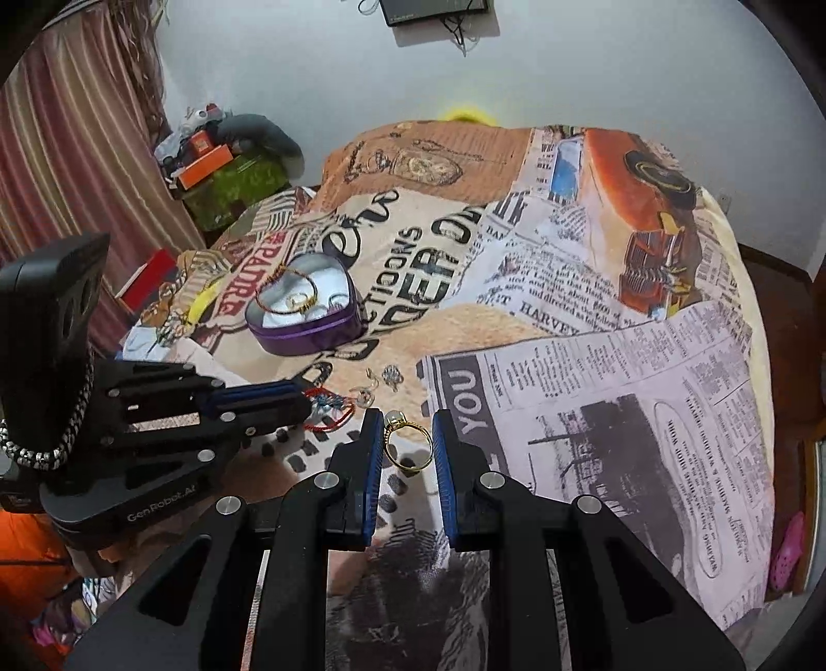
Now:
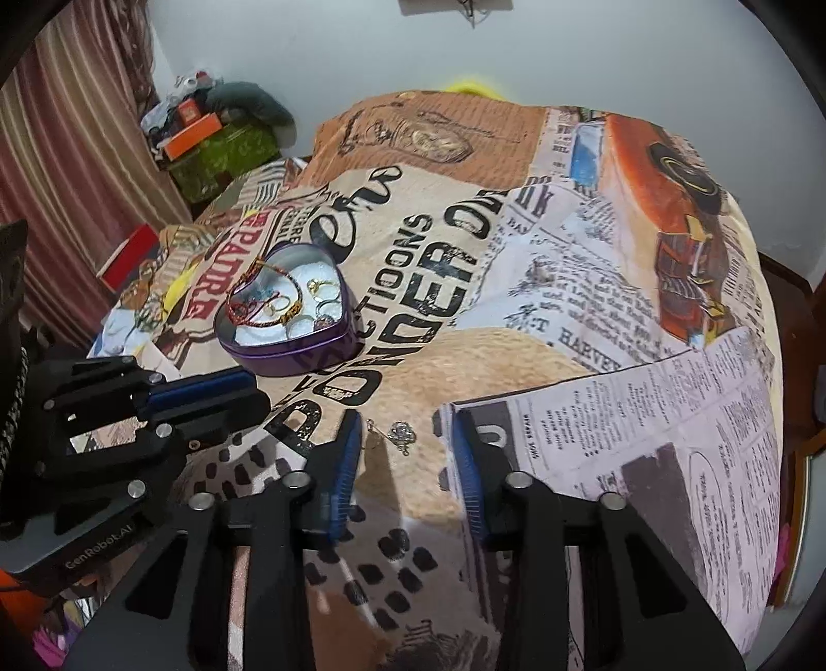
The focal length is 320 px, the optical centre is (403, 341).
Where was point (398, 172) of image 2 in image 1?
[395, 195]
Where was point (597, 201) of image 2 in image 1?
[569, 207]
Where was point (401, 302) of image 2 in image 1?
[397, 296]
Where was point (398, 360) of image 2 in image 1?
[392, 331]
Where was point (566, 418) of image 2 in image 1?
[527, 368]
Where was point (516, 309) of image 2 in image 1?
[486, 291]
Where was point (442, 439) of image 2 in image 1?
[424, 380]
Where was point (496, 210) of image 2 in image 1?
[475, 221]
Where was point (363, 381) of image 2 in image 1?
[364, 345]
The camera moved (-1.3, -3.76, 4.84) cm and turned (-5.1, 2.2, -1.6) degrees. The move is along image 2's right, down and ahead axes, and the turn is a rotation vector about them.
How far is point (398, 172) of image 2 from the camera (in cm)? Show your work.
Match in image 1: (395, 195)
Lens distortion: too large to triangulate
Estimated depth ≈ 32.8 cm
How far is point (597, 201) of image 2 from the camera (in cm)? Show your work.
Match in image 1: (569, 207)
Lens distortion: too large to triangulate
Estimated depth ≈ 28.4 cm
